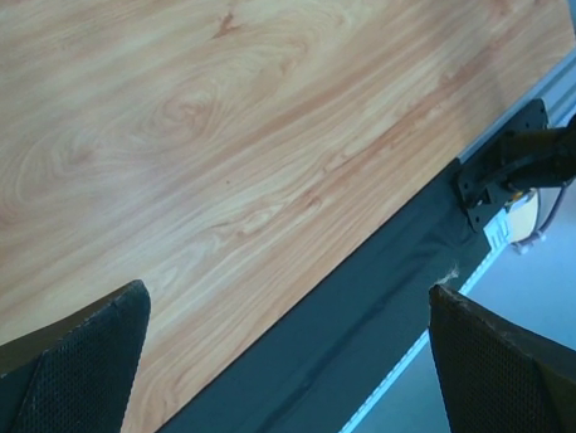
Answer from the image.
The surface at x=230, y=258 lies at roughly 34.8 cm from the camera.
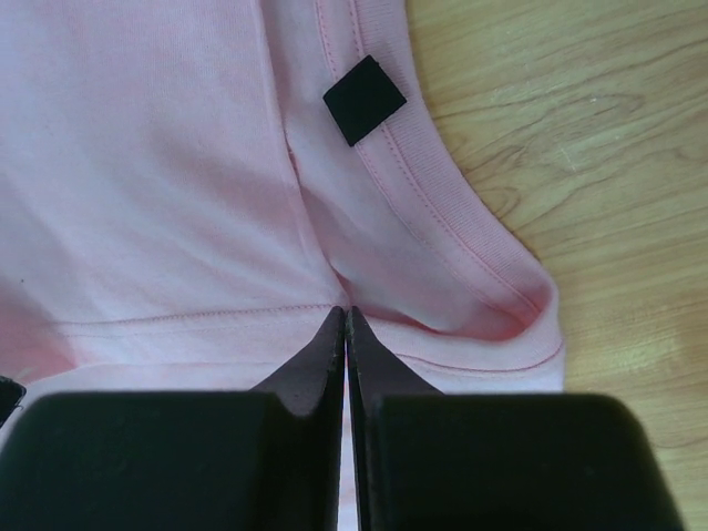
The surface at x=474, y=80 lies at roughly 11.5 cm from the camera.
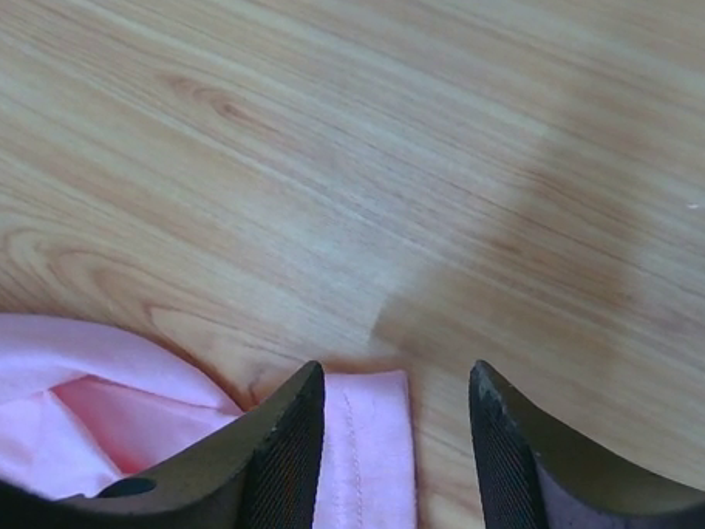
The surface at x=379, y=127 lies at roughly 15.3 cm from the camera.
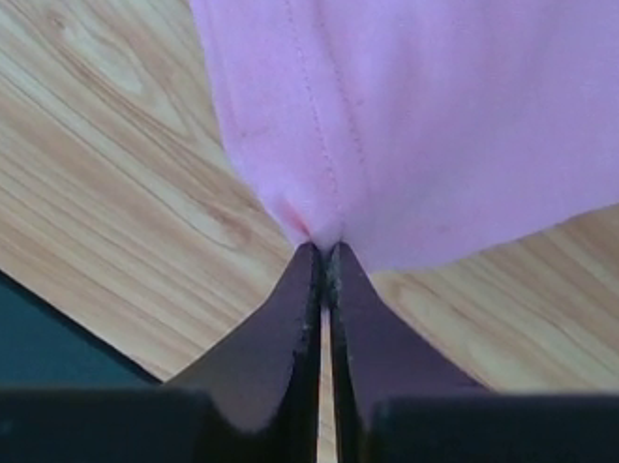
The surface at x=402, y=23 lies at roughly 16.4 cm from the camera.
